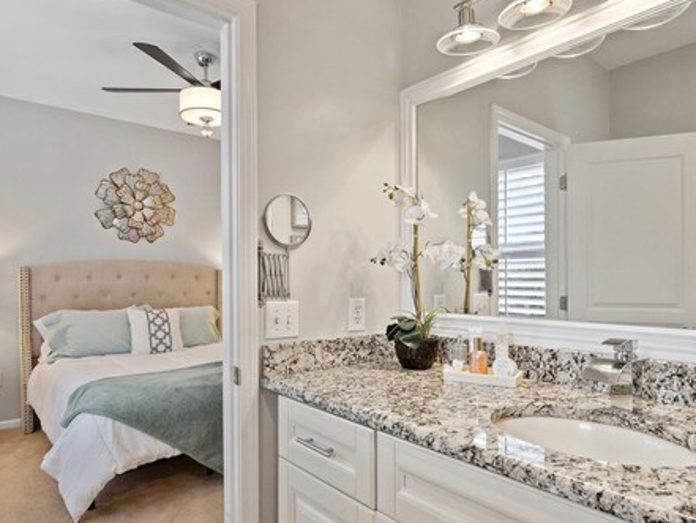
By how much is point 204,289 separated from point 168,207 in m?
0.87

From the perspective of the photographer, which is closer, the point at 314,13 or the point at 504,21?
the point at 504,21

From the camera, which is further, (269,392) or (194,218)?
(194,218)

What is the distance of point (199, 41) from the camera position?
2.89m

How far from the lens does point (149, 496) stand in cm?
263

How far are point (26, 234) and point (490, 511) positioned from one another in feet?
14.2

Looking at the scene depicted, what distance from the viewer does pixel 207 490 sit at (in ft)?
8.87

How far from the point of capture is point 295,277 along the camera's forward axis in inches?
61.0

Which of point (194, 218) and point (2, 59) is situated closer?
point (2, 59)

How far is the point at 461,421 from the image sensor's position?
0.99m

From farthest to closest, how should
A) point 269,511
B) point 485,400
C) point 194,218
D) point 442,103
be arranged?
point 194,218 → point 442,103 → point 269,511 → point 485,400

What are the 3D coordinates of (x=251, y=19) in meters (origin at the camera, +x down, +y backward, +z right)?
(-0.73, -1.46, -0.29)

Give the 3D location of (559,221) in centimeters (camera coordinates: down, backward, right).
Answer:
(-12, -139, 64)

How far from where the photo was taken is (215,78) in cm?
339

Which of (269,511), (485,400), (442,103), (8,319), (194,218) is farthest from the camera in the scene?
(194,218)

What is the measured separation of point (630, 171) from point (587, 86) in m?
0.28

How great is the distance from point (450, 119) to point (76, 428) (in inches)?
94.7

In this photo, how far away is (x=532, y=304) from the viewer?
1.45m

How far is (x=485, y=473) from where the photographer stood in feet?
2.69

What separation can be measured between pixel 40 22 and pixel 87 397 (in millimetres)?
2046

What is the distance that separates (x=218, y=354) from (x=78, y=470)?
1425 millimetres

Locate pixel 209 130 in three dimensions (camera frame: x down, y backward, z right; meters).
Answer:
(-0.86, -3.17, -0.91)

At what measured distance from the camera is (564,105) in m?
1.38
